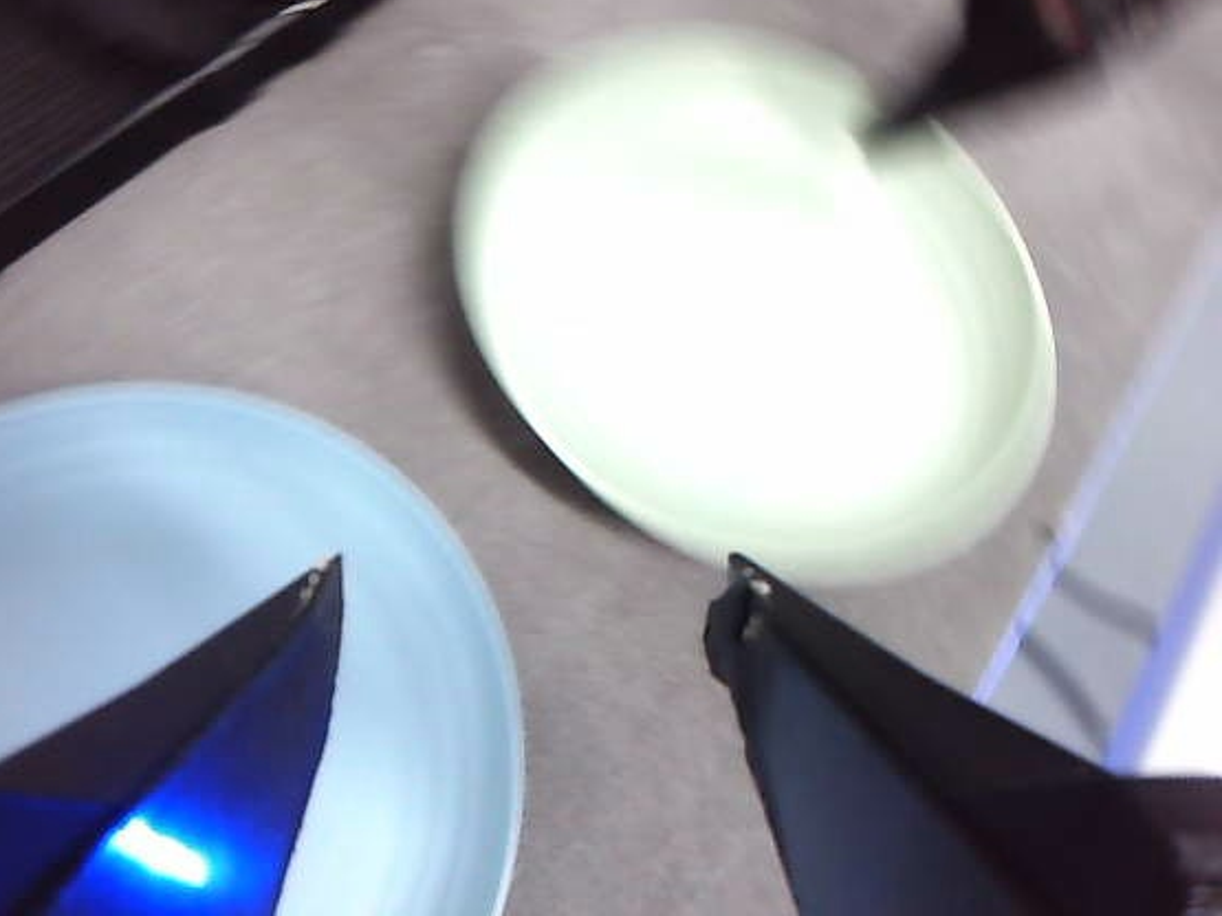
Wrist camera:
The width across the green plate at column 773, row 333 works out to 23.4 cm.
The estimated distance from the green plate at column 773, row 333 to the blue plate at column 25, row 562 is 25.3 cm.
